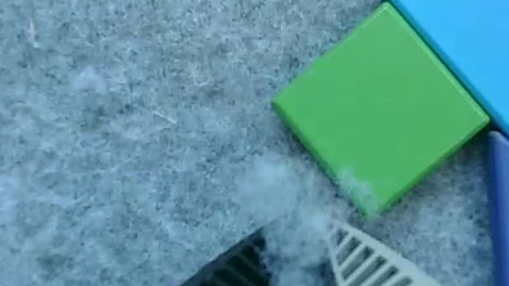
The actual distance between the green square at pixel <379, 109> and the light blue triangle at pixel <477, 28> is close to 0.027 meters.
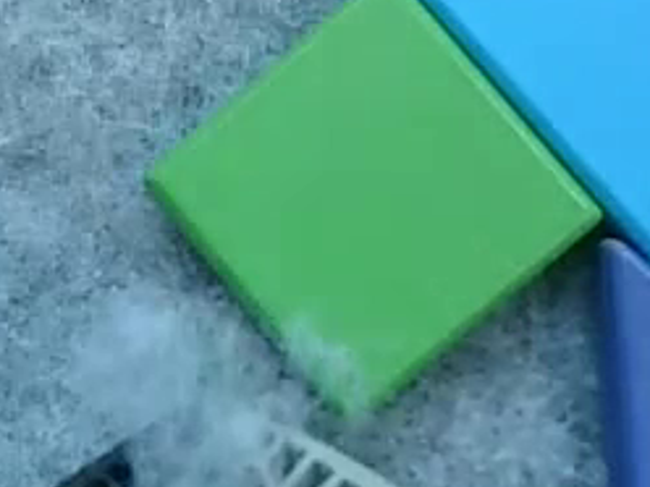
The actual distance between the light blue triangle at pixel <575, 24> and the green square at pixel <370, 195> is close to 0.027 meters.
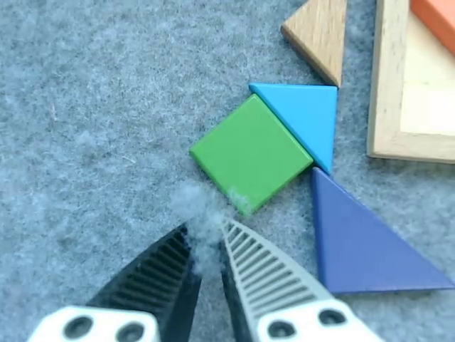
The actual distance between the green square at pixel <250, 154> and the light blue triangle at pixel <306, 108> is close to 0.027 meters.
